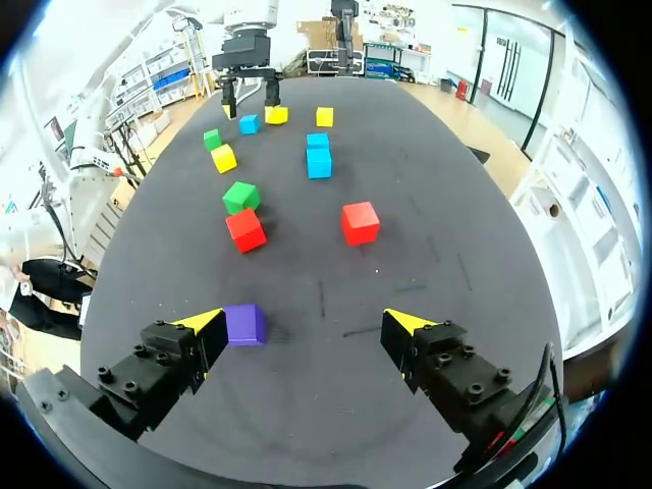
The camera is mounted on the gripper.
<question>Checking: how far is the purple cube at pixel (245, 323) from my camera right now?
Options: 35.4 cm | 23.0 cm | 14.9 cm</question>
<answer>14.9 cm</answer>
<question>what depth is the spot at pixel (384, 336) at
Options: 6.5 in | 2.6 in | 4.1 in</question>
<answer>4.1 in</answer>
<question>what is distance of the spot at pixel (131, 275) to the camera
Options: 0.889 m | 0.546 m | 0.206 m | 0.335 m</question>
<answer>0.206 m</answer>
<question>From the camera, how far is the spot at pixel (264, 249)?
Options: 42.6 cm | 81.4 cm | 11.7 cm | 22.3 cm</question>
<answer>22.3 cm</answer>
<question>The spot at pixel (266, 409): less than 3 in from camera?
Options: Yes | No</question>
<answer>No</answer>
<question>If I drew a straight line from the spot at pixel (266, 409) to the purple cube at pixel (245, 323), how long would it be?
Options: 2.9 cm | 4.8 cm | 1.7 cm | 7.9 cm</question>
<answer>7.9 cm</answer>
